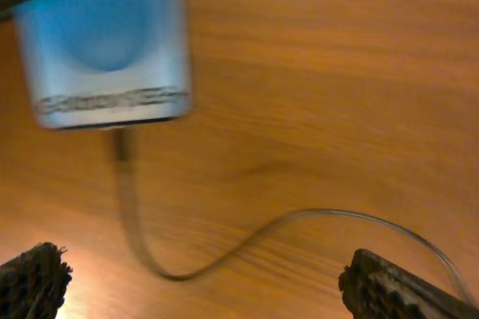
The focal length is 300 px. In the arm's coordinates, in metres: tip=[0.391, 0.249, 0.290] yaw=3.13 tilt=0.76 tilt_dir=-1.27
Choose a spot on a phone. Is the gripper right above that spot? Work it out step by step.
Phone: at (103, 33)
Spot straight below the gripper: (276, 244)
Error right in the image ≈ -0.053 m
Error up in the image ≈ 0.099 m
Image right, in the arm's axes = (cos(yaw), sin(yaw)) = (cos(3.13), sin(3.13)) = (-1.000, 0.012)
Image up, in the arm's axes = (-sin(yaw), cos(yaw)) = (-0.012, -1.000)
Move = error right × image right + error up × image up = -0.053 × (-1.000, 0.012) + 0.099 × (-0.012, -1.000) = (0.052, -0.100) m
Goal = tip + move = (0.391, 0.249) + (0.052, -0.100) = (0.443, 0.149) m
Length of the move = √(0.052² + (-0.100)²) = 0.113 m
Lined up (within 0.02 m)? 0.113 ≥ 0.02, so no
